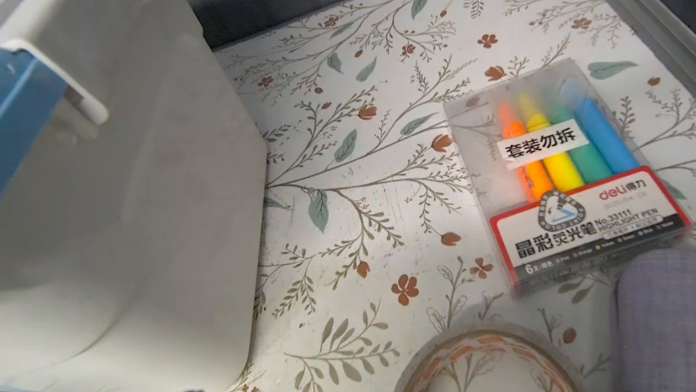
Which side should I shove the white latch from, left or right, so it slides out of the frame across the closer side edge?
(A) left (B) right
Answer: (B) right
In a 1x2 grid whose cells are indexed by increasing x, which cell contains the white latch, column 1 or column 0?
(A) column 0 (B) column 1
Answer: (A) column 0
